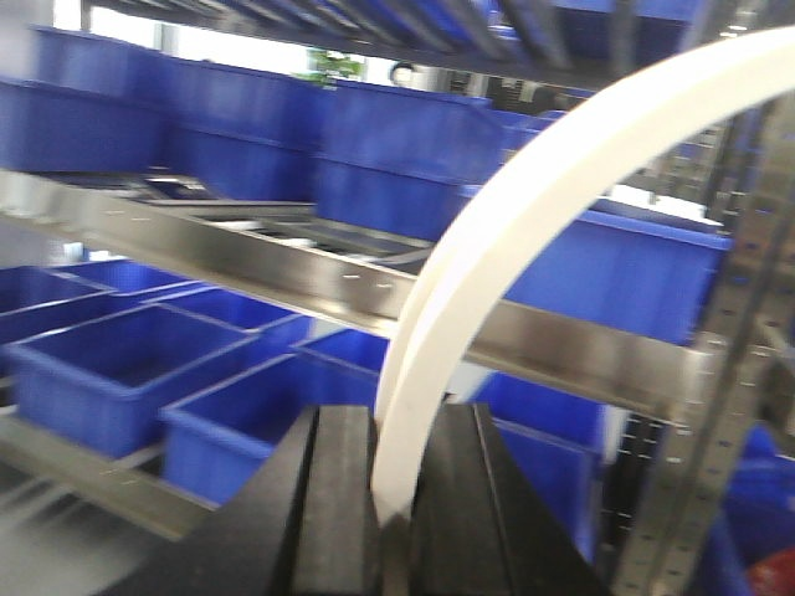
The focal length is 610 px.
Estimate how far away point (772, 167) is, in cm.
73.4
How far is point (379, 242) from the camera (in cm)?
126.9
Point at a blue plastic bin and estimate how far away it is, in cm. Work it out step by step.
Pixel: (56, 129)
Endpoints: (75, 170), (83, 91)
Size in the image = √((83 − 75)² + (170 − 91)²) = 79 px
Physical size ≈ 17.9 cm
Distance = focal length × physical size / size in the image = 610 × 17.9 / 79 = 138.2 cm
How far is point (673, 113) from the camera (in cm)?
7.9
